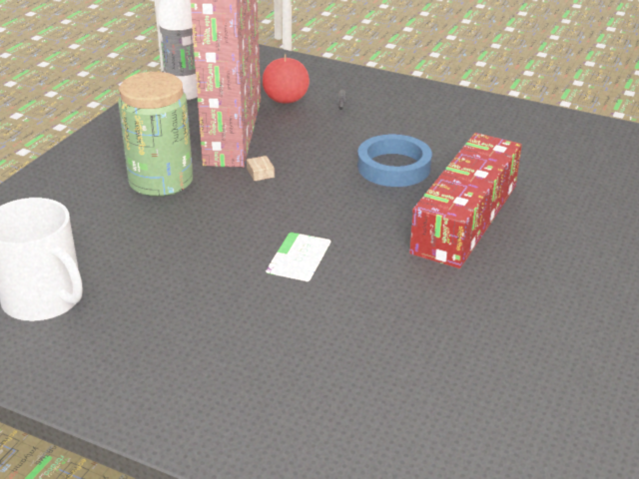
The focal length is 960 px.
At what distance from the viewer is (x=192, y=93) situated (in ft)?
4.911

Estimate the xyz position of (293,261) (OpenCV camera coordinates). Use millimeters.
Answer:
(-32, 27, 1151)

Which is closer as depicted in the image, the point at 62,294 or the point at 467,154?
the point at 62,294

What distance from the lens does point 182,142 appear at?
4.066 feet

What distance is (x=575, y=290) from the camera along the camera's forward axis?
110.9 centimetres

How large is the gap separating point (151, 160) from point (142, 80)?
0.102 m

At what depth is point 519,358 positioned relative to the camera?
39.94 inches

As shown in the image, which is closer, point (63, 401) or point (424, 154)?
point (63, 401)

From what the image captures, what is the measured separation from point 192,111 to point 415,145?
0.358 m

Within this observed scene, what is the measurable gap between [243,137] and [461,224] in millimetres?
357

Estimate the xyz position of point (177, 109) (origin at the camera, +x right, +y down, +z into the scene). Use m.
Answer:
(-0.178, -0.163, 1.209)

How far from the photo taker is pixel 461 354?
3.344 feet

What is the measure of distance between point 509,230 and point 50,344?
0.570m

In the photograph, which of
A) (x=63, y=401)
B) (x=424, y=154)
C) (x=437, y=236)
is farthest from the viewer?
(x=424, y=154)

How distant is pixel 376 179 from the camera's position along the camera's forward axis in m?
1.294

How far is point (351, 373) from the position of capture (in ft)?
3.263

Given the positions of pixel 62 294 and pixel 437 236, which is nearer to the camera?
pixel 62 294

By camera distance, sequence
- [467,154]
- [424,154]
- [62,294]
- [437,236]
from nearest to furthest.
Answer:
[62,294] → [437,236] → [467,154] → [424,154]

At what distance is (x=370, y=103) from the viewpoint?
4.893 ft

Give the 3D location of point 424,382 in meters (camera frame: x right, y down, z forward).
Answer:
(0.108, 0.146, 0.984)

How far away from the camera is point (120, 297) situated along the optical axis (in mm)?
1095

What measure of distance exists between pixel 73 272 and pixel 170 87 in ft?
1.012

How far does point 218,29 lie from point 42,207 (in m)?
0.324
